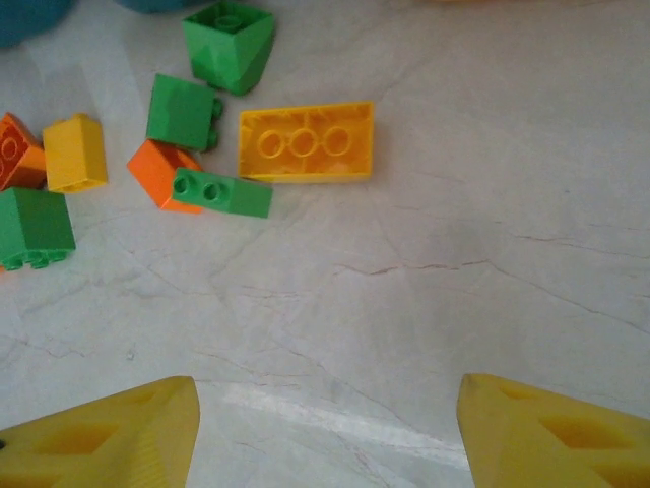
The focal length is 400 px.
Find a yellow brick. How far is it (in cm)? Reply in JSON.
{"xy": [73, 142], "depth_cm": 23.2}
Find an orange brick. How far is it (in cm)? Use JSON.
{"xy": [156, 160], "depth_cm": 19.3}
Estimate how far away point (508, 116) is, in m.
0.171
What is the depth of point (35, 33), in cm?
25.1
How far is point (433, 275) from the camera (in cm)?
18.1
